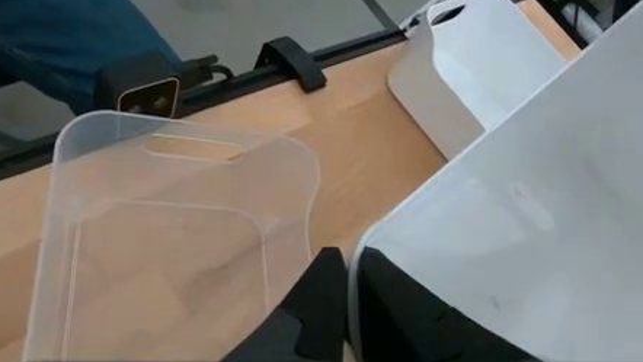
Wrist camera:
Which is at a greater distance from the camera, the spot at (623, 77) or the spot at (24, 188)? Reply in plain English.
Probably the spot at (24, 188).

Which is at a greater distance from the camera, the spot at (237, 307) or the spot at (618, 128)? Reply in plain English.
Probably the spot at (237, 307).

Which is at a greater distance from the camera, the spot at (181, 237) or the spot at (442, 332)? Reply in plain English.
Probably the spot at (181, 237).

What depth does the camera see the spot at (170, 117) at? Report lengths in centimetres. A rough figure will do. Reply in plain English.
It's 33 centimeters away.

